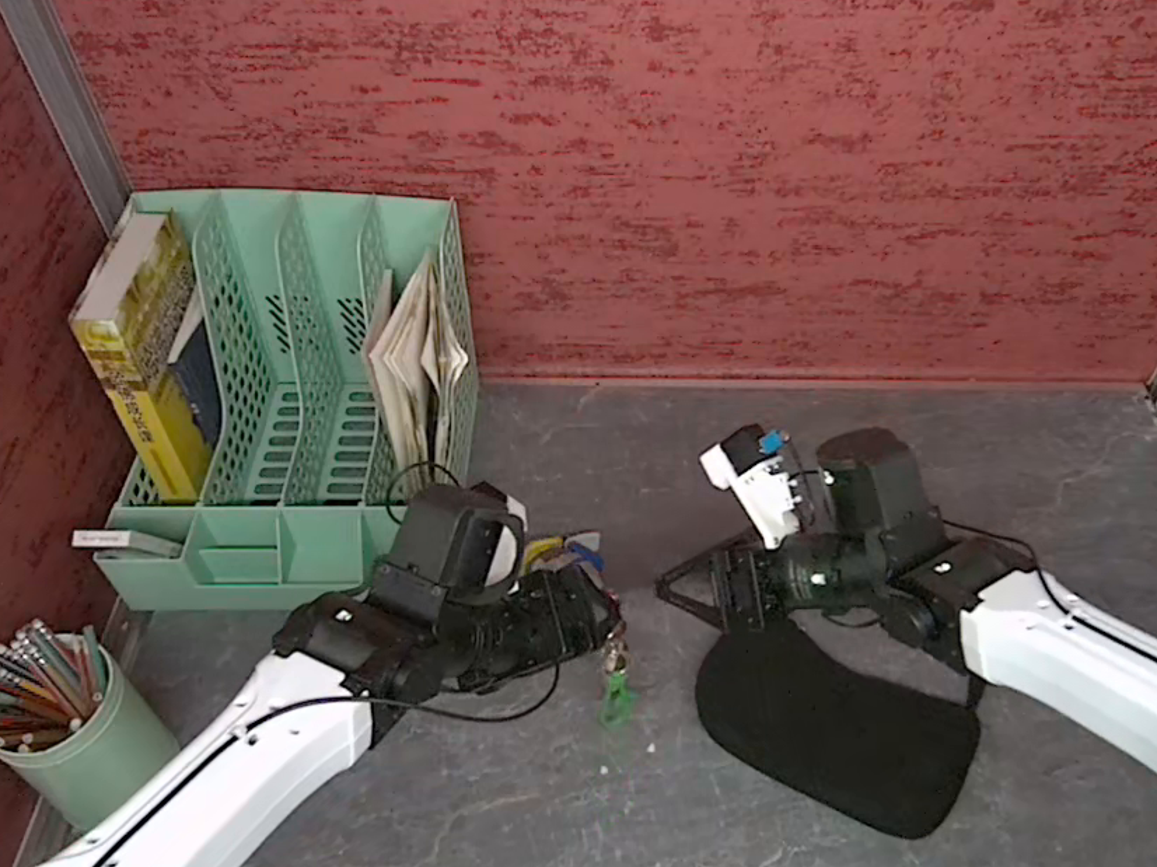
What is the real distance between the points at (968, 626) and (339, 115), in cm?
76.6
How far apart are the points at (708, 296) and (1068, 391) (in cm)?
46.2
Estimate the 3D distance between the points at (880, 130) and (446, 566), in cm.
65.5
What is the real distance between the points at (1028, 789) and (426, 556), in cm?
61.3
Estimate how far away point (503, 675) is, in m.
0.733
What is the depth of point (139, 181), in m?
1.051
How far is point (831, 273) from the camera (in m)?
1.141
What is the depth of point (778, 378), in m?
1.268
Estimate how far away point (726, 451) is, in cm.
77.1
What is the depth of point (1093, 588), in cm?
105.7
